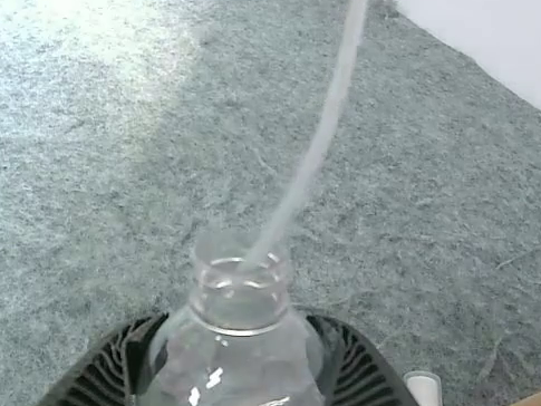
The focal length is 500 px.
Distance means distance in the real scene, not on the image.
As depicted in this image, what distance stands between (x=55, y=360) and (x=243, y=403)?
0.161 metres

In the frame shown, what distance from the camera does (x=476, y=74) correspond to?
0.454m

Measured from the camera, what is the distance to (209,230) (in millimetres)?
296

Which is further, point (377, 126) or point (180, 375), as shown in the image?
point (377, 126)

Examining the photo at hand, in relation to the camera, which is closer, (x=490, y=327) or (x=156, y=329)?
(x=156, y=329)

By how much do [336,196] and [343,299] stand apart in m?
0.076

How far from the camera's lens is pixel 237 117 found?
36.3cm

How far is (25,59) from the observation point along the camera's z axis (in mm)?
367

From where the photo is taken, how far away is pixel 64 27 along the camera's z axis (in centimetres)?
39.9

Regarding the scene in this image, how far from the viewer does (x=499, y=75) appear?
46.3 centimetres

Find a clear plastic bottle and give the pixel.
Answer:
[228,403]

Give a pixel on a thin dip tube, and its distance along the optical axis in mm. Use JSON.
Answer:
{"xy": [322, 123], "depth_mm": 375}

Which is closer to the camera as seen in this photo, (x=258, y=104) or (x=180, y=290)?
(x=180, y=290)

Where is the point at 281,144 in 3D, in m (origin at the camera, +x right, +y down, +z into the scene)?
(0.008, -0.041, 0.353)

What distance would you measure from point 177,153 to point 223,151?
0.100ft

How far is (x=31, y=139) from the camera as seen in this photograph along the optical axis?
31.8cm

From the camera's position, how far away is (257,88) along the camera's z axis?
388 mm

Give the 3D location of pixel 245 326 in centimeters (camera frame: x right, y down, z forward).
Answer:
(-0.5, 2.7, 11.0)

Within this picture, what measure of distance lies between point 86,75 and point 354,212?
0.706 feet
